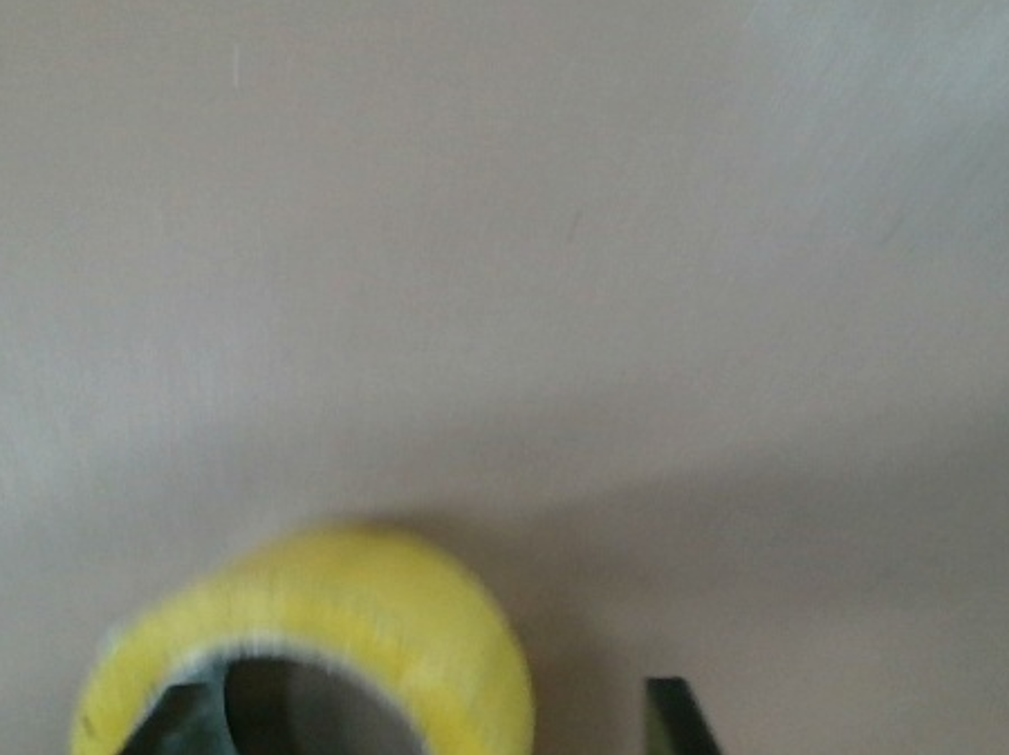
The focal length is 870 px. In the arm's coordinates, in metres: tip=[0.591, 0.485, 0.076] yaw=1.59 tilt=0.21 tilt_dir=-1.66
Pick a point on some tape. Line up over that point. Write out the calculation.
Tape: at (420, 641)
Where the gripper would land: (451, 670)
Offset right in the image: about -0.007 m
Offset up in the image: about 0.006 m
Image right, in the arm's axes = (cos(yaw), sin(yaw)) = (cos(1.59), sin(1.59)) = (-0.019, 1.000)
Image up, in the arm's axes = (-sin(yaw), cos(yaw)) = (-1.000, -0.019)
Move = offset right * image right + offset up * image up = -0.007 * (-0.019, 1.000) + 0.006 * (-1.000, -0.019) = (-0.006, -0.007) m
New position = tip + move = (0.591, 0.485) + (-0.006, -0.007) = (0.585, 0.478) m
Length of the move = sqrt((-0.006)^2 + (-0.007)^2) = 0.009 m
Lined up before the move (within 0.02 m)? 0.009 < 0.02, so yes
